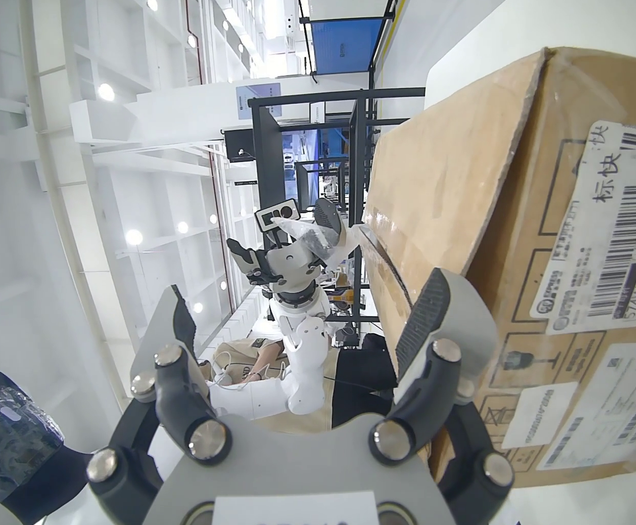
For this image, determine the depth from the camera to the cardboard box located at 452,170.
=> 12.0 centimetres.
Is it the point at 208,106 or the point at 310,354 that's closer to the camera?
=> The point at 310,354.
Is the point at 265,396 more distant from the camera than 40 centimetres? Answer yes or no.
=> Yes.
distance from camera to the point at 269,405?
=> 56.5 centimetres.
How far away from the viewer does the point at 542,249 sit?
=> 9.4 centimetres.
